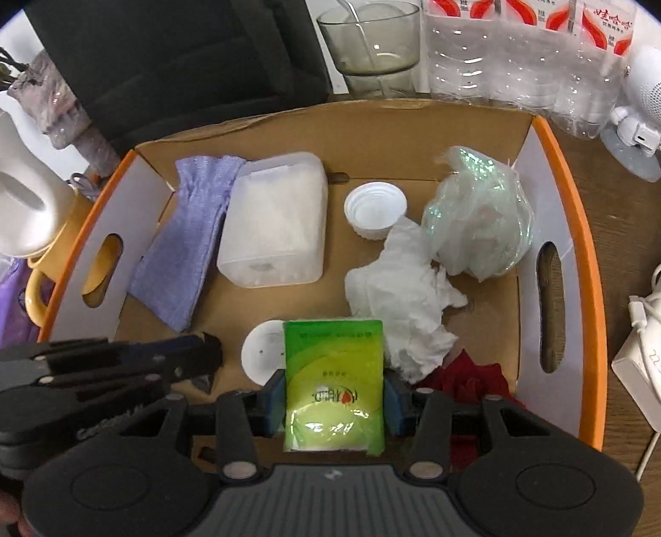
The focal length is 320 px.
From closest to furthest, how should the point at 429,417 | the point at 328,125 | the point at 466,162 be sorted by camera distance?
1. the point at 429,417
2. the point at 466,162
3. the point at 328,125

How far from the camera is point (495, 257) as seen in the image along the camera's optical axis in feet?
0.487

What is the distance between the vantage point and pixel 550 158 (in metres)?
0.134

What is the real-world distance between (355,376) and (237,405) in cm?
5.5

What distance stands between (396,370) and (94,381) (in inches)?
5.19

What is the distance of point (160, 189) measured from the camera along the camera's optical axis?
0.277 m

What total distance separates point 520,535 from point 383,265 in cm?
15.0

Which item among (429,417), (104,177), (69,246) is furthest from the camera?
(104,177)

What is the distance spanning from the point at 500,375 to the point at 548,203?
0.309 feet

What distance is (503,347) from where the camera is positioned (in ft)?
0.513

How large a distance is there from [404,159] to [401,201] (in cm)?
3.4

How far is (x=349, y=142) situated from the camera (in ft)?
0.676

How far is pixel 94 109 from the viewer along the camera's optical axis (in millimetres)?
260

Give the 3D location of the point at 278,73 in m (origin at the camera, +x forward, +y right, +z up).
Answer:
(0.217, -0.041, 0.157)

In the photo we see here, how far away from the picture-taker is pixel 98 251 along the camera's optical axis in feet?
0.704

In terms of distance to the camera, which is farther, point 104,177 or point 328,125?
point 104,177

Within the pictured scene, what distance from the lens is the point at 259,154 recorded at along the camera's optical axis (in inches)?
9.01

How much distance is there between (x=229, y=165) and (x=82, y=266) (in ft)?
0.479

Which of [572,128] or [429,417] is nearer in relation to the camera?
[429,417]

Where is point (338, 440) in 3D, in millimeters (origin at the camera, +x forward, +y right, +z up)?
(114, 3, -69)

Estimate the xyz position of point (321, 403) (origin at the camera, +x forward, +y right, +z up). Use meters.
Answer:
(0.120, -0.004, -0.054)

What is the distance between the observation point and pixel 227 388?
181mm

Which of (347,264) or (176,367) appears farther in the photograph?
(347,264)
